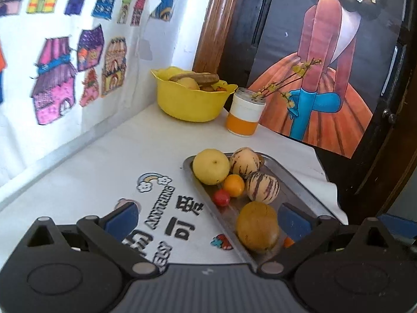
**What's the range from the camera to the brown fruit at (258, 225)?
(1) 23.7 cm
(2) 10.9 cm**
(1) 23.7 cm

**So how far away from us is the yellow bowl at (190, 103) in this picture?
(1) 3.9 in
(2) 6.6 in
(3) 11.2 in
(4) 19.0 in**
(4) 19.0 in

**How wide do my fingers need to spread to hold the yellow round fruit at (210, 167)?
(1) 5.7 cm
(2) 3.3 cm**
(1) 5.7 cm

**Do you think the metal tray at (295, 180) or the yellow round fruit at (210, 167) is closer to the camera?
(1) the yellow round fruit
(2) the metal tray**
(1) the yellow round fruit

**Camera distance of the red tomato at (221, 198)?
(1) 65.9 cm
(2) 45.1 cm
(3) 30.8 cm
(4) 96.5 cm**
(3) 30.8 cm

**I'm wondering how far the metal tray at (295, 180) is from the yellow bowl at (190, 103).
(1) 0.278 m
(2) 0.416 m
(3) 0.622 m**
(1) 0.278 m

